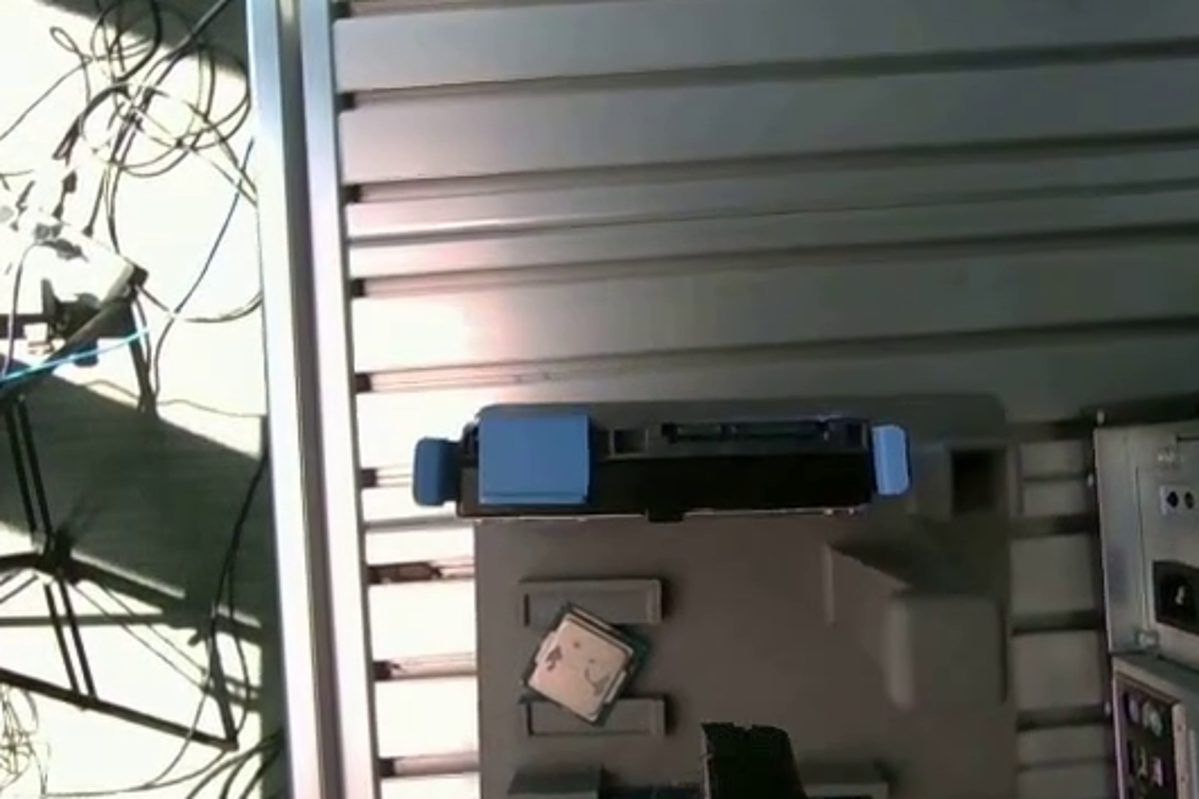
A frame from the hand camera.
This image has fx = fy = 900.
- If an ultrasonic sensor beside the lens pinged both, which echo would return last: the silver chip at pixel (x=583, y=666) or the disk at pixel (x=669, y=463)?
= the silver chip
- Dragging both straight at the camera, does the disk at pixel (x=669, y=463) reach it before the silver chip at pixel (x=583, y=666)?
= yes
